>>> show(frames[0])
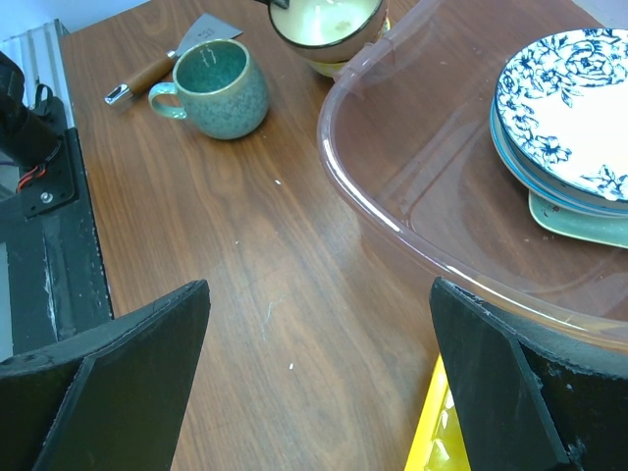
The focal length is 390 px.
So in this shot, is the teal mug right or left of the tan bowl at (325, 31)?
left
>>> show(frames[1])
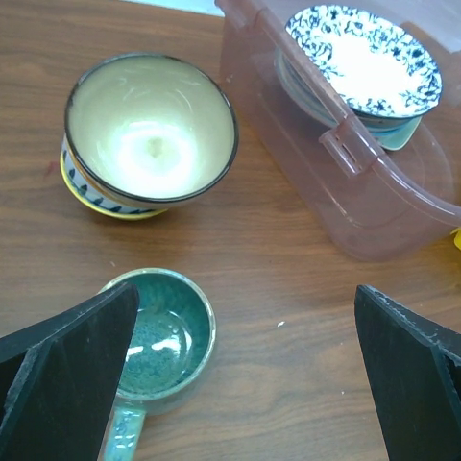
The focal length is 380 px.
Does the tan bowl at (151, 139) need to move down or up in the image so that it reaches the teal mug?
down
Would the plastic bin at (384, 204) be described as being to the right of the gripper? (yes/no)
yes
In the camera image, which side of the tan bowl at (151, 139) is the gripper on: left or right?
right
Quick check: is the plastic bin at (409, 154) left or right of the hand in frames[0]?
right
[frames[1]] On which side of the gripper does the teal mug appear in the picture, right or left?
left
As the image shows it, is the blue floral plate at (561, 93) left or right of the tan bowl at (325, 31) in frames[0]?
right
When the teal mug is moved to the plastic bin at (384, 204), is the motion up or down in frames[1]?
up
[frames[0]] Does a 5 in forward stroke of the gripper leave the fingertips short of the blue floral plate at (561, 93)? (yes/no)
yes
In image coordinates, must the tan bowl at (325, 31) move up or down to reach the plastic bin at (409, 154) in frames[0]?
down
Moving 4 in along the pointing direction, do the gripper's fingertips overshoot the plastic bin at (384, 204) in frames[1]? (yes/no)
no
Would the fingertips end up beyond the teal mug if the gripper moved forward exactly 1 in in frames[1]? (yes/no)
no
